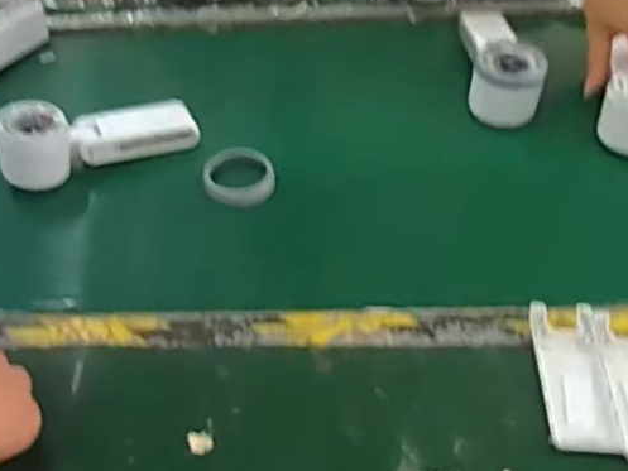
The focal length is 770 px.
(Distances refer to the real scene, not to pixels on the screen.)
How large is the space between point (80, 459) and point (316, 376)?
157 millimetres

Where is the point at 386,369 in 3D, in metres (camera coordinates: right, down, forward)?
(0.046, 0.088, 0.501)

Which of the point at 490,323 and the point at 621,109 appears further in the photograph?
the point at 621,109

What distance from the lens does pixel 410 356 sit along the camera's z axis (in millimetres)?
509

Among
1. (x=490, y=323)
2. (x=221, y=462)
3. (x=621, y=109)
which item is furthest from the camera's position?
(x=621, y=109)

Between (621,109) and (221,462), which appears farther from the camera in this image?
(621,109)

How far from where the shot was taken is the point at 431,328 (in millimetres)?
529

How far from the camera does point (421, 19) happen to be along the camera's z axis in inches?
32.98

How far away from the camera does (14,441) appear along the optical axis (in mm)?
402

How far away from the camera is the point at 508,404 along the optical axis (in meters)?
0.482

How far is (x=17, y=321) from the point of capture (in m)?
0.532

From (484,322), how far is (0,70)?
0.540 metres

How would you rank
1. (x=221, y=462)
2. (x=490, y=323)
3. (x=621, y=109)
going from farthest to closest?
(x=621, y=109) > (x=490, y=323) > (x=221, y=462)

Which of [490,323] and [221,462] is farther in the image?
[490,323]

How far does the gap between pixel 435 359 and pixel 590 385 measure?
9.5 cm

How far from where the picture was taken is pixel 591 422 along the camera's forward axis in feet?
1.548

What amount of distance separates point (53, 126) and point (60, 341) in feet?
0.662

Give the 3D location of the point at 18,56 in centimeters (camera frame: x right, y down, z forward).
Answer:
(-30.8, -18.6, 77.6)

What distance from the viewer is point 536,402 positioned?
0.483 m

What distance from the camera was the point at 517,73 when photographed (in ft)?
2.257

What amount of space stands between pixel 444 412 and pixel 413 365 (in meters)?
0.038

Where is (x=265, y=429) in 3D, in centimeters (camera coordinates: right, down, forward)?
(-3.1, 12.1, 46.9)

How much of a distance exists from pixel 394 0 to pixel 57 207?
0.440 meters
